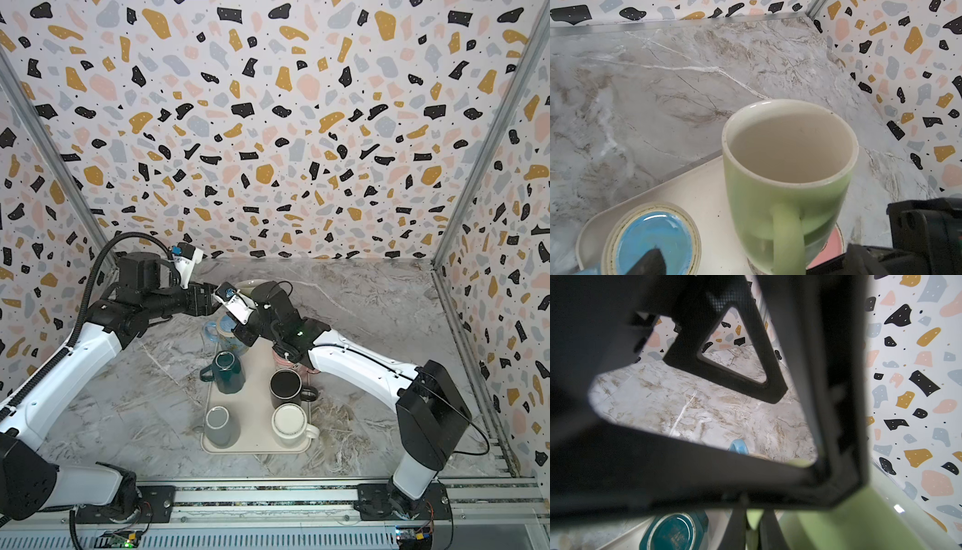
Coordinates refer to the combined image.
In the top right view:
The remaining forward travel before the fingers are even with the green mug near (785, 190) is 34 mm.
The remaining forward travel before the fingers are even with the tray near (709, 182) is 249 mm.
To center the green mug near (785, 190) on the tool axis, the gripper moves 16 mm to the right and 4 mm up.
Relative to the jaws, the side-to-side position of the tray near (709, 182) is 69 mm to the left.
